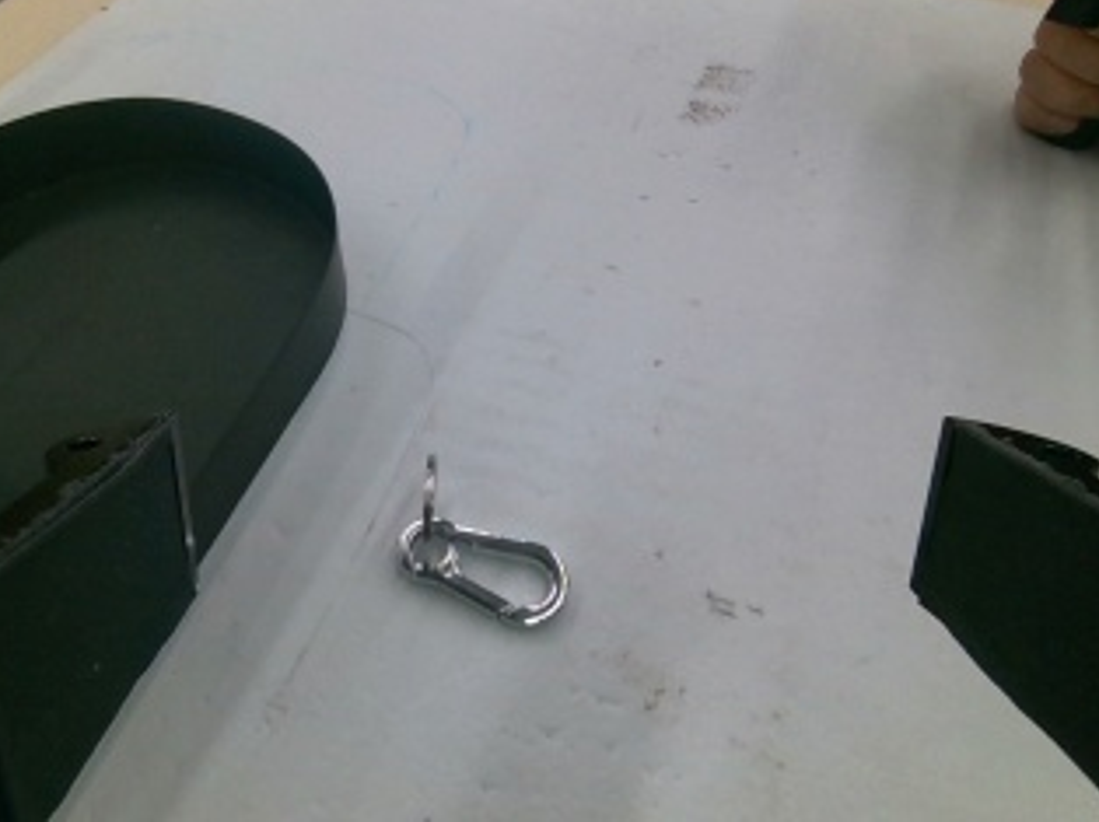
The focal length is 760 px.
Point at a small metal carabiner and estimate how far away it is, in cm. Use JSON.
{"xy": [428, 568], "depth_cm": 21.1}
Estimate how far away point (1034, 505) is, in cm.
7.5
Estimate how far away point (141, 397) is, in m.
0.243
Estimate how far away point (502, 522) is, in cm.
22.4
